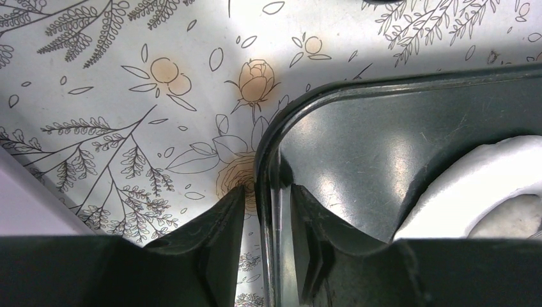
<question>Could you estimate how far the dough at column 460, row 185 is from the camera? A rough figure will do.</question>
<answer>0.17 metres, roughly.</answer>
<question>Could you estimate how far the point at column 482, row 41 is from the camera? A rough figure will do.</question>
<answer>0.14 metres, roughly.</answer>
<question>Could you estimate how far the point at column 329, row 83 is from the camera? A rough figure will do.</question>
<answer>0.13 metres, roughly.</answer>
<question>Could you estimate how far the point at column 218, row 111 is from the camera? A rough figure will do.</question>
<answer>0.12 metres, roughly.</answer>
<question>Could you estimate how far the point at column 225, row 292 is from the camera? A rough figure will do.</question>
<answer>0.09 metres, roughly.</answer>
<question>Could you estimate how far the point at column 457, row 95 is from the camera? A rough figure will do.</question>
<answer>0.15 metres, roughly.</answer>
